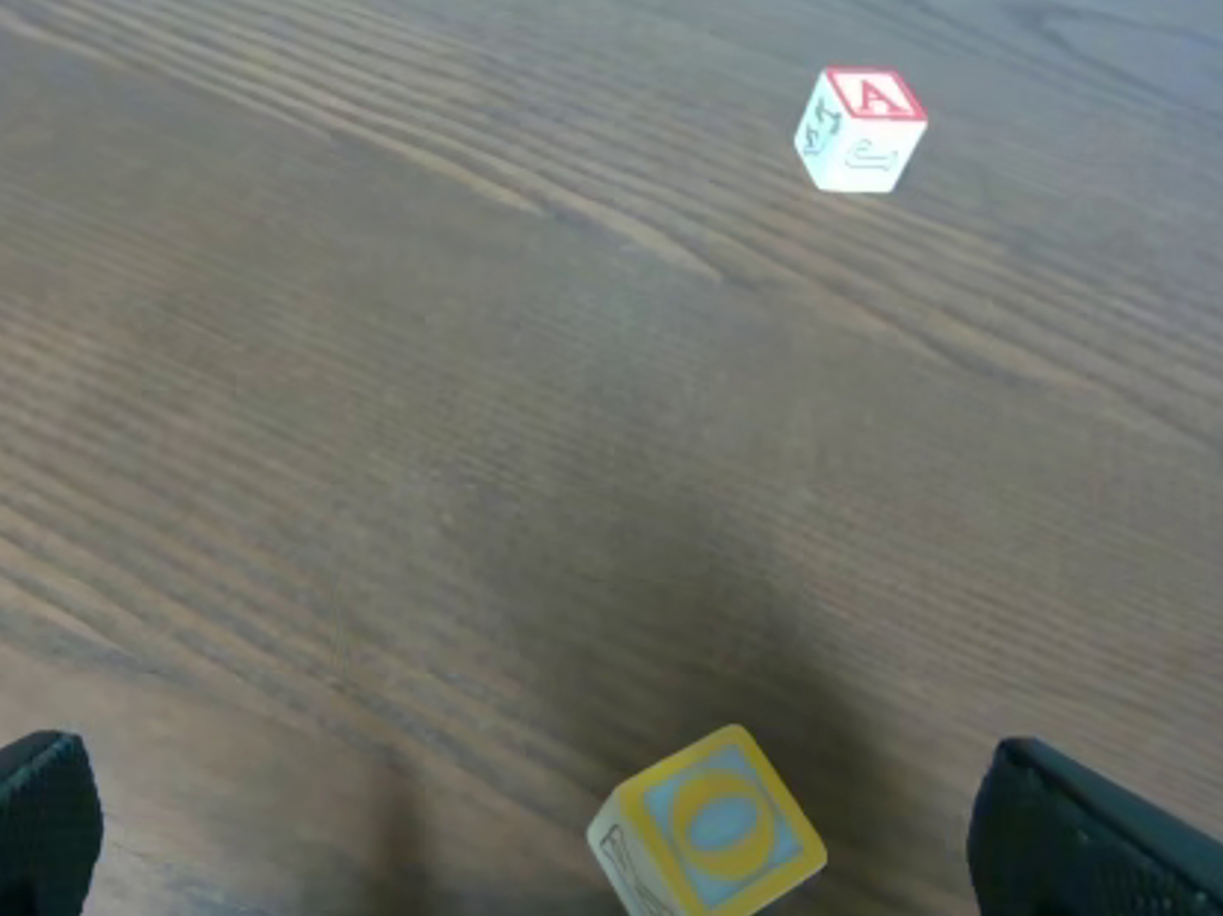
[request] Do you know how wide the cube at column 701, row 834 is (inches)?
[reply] 1.5 inches
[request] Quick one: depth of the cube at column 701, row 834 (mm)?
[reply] About 170 millimeters.
